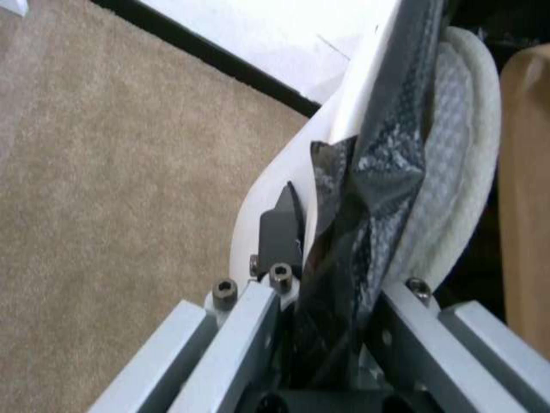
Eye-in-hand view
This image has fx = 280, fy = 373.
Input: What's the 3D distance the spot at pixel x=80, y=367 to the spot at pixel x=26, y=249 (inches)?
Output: 6.2 inches
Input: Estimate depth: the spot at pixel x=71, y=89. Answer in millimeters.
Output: 544 millimeters
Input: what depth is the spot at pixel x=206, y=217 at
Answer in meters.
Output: 0.602 meters
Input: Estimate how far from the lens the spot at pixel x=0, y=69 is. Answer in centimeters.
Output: 49.0 centimeters
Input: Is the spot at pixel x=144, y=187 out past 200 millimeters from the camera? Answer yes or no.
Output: yes
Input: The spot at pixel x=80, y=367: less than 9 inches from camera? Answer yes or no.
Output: no
